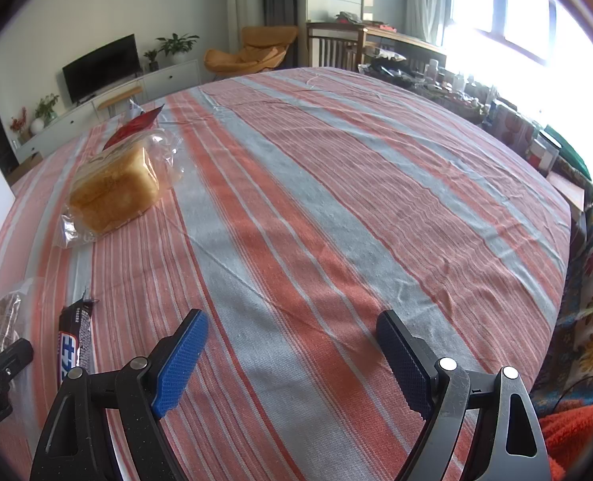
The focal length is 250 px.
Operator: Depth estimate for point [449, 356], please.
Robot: About 10.1 cm.
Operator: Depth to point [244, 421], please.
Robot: About 8.5 cm.
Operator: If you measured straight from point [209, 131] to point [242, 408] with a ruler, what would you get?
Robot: About 28.7 cm.
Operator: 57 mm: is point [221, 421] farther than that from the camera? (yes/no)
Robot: Yes.
